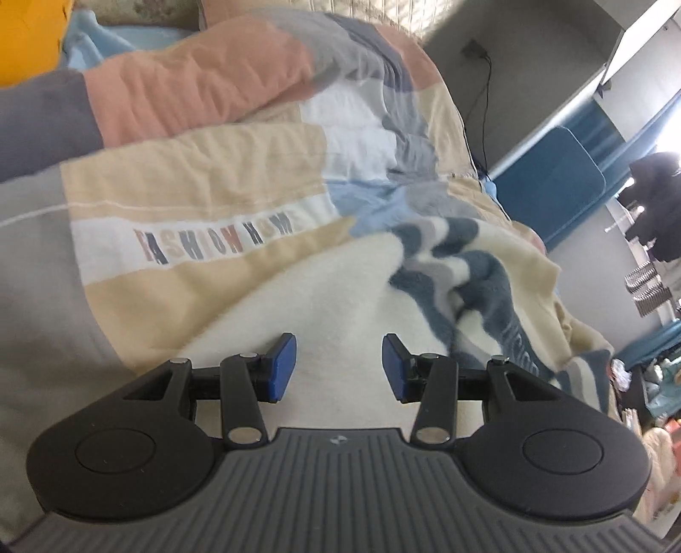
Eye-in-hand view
Please determine whether the surface at (449, 241) is closer to the camera than the surface at (162, 318). (yes/no)
no
What's the depth of the surface at (194, 115) in this frame? Roughly is fine. Write numbers in words.
twenty-one centimetres
What is the distance between the surface at (82, 351) and the surface at (449, 241), measured point to point? Roughly is fine. Write numbers in words.
thirty-three centimetres
